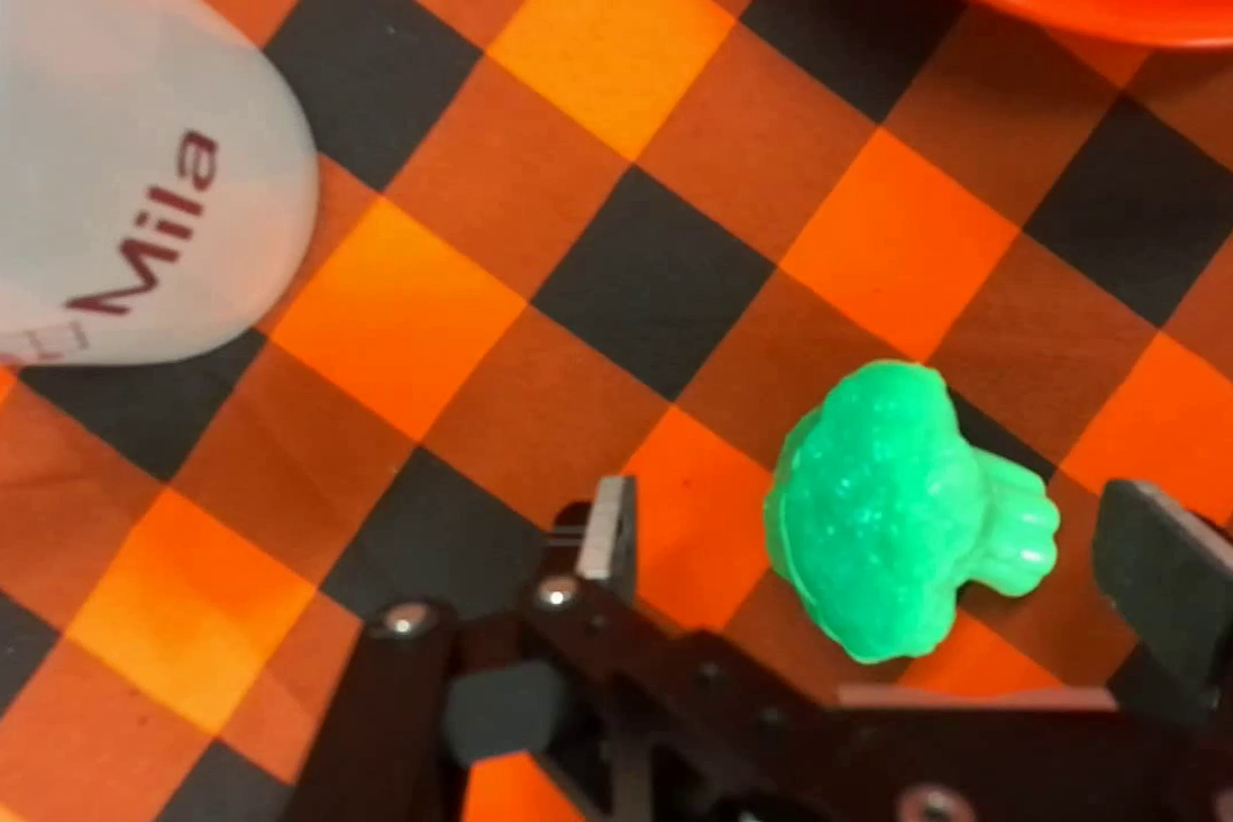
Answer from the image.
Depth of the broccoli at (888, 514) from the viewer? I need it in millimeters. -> 157 millimeters
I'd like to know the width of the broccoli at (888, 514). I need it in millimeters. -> 49 millimeters
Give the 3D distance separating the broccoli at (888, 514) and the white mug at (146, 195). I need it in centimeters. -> 13.7 centimeters
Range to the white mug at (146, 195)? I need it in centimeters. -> 13.5 centimeters
